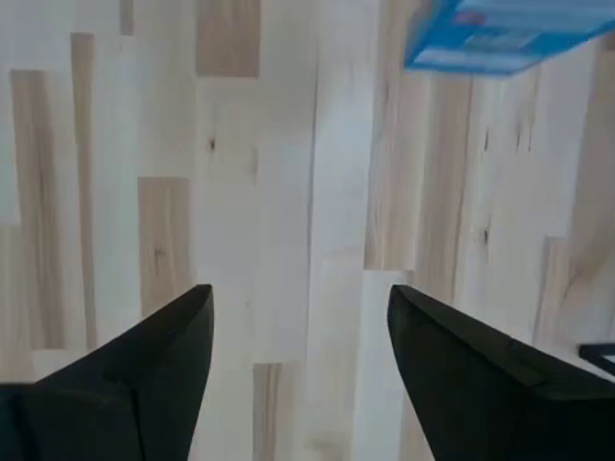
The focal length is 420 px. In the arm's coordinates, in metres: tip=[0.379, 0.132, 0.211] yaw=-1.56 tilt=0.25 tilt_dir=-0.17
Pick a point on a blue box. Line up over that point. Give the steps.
Blue box: pixel (488, 37)
Going straight down, the gripper lands at: (266, 225)
Gap right in the image ≈ 0.051 m
Gap up in the image ≈ 0.071 m
Image right, in the arm's axes = (cos(yaw), sin(yaw)) = (cos(-1.56), sin(-1.56)) = (0.011, -1.000)
Image up, in the arm's axes = (-sin(yaw), cos(yaw)) = (1.000, 0.011)
Move = gap right × image right + gap up × image up = 0.051 × (0.011, -1.000) + 0.071 × (1.000, 0.011) = (0.072, -0.050) m
New position = tip + move = (0.379, 0.132) + (0.072, -0.050) = (0.451, 0.082) m
Length of the move = √(0.072² + (-0.050)²) = 0.088 m
Lined up to begin with (within 0.02 m)? 0.088 ≥ 0.02, so no
